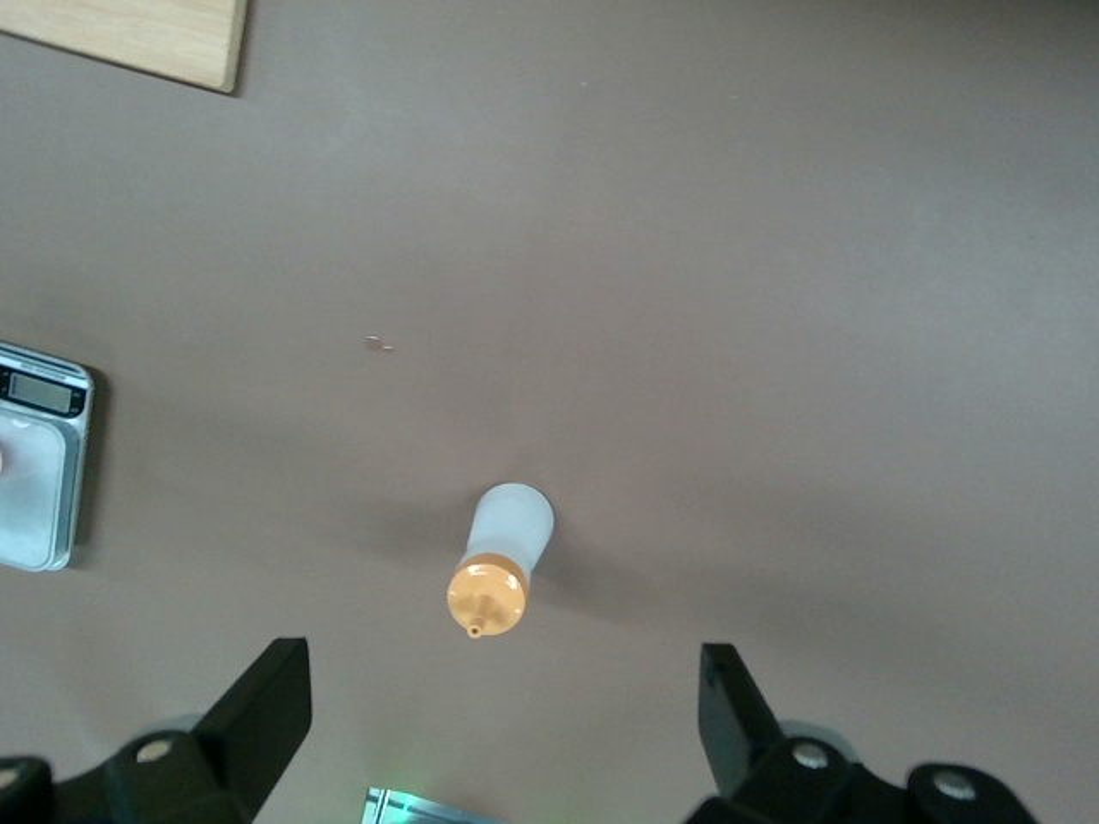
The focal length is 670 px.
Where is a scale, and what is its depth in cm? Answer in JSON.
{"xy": [43, 387], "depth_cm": 58.5}
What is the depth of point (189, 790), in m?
0.10
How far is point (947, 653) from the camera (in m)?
0.60
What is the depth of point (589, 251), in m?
0.55
